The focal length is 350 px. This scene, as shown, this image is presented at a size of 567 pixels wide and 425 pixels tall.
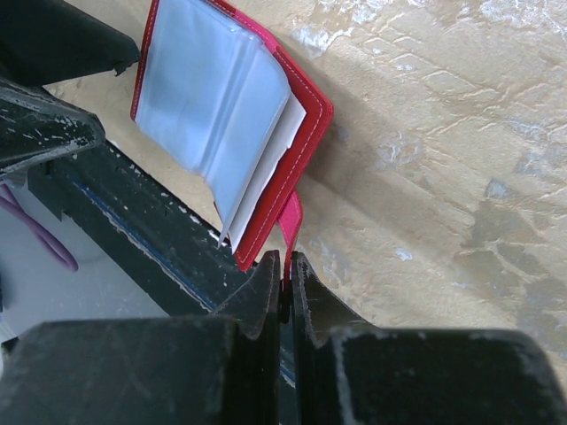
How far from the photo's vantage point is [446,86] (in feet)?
0.476

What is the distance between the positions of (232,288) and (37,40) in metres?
0.189

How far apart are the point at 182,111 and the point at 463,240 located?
0.171 m

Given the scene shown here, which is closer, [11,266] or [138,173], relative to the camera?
[138,173]

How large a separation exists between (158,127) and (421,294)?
0.189m

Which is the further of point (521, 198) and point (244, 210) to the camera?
point (244, 210)

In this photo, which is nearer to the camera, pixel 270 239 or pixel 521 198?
pixel 521 198

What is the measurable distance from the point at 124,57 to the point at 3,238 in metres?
0.444

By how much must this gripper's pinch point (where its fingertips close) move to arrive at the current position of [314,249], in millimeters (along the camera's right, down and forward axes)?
(16, 1, 60)

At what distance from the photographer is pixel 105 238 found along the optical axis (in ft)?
1.080

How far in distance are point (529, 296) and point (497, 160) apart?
63mm

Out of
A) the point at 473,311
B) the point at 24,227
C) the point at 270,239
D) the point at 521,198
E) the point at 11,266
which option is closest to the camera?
the point at 521,198

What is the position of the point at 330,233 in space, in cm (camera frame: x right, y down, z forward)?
(2.3, 0.9, 20.0)

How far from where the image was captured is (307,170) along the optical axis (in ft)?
0.638

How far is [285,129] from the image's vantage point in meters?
0.154

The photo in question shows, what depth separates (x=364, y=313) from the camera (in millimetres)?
206

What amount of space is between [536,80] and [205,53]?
155 mm

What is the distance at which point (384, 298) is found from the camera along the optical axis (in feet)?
0.641

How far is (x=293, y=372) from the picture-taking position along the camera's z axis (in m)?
0.247

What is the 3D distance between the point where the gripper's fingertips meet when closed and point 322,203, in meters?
0.057

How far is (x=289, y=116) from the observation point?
15.2 cm

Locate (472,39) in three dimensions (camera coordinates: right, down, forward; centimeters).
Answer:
(7.1, -7.0, 13.5)

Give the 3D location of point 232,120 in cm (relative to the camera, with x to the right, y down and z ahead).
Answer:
(-3.1, -5.2, 18.5)

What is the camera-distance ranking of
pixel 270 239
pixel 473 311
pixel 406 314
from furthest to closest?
1. pixel 270 239
2. pixel 406 314
3. pixel 473 311

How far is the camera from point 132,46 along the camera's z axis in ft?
0.640

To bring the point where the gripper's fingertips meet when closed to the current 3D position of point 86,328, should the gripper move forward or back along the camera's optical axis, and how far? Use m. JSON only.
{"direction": "back", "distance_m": 0.116}

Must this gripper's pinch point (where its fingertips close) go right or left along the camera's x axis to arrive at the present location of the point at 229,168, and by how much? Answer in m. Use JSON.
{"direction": "left", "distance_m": 0.032}
